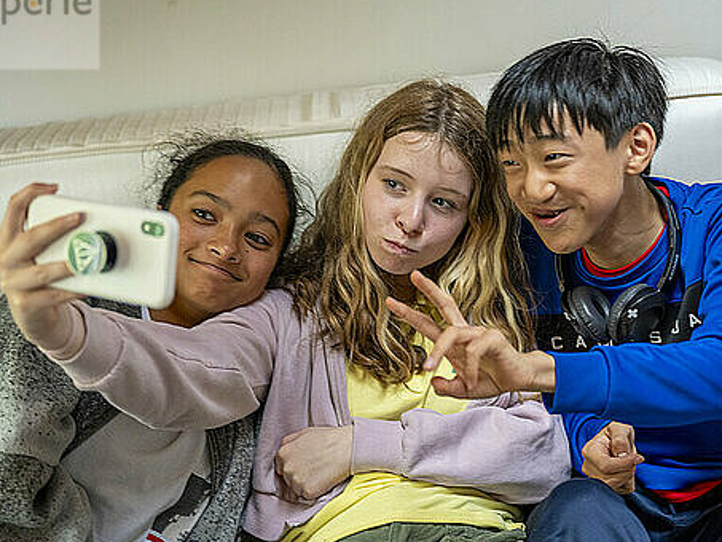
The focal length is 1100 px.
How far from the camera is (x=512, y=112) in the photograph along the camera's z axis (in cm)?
115

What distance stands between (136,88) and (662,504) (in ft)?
3.53

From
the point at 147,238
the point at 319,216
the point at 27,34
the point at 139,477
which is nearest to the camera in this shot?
the point at 147,238

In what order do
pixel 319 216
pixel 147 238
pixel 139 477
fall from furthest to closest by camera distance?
pixel 319 216 > pixel 139 477 > pixel 147 238

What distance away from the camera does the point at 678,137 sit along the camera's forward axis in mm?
1476

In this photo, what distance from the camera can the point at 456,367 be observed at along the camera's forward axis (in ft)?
3.15

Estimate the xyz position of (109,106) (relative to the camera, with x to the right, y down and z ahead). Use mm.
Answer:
(-415, -272, 1808)

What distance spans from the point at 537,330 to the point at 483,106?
311mm

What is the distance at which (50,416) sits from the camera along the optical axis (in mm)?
1077

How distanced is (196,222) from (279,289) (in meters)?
0.13

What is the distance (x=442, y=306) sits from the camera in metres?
0.99

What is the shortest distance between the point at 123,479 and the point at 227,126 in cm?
58

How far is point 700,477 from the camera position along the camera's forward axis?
118 cm

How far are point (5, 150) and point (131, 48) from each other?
1.08 feet

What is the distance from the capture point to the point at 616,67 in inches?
45.8

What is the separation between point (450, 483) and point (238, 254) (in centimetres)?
35

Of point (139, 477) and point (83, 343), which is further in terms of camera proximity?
point (139, 477)

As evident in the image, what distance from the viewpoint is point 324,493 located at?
1.21 metres

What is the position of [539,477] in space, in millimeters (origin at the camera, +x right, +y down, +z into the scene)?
(198, 229, 1225)

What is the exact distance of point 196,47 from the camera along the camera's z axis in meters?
1.79

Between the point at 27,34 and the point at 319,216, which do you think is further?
the point at 27,34

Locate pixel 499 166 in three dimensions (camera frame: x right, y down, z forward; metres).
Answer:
(0.16, -0.12, 1.25)

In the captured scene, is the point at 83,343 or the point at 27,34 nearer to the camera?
the point at 83,343
